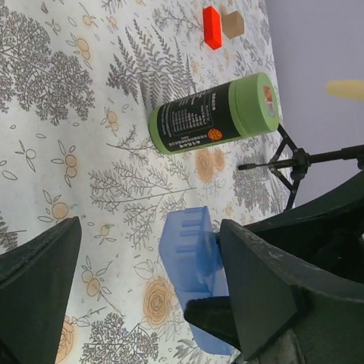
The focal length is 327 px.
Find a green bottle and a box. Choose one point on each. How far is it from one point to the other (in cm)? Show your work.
Green bottle: pixel (212, 114), depth ≈ 26.9 cm
Box: pixel (194, 254), depth ≈ 15.0 cm
Difference across the image ≈ 9.5 cm
Depth difference = 26.9 - 15.0 = 11.9 cm
Distance = √(difference across the image² + depth difference²) = √(9.5² + 11.9²) = 15.2 cm
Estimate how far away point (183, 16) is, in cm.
39.7
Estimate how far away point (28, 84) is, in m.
0.21
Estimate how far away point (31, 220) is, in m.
0.20
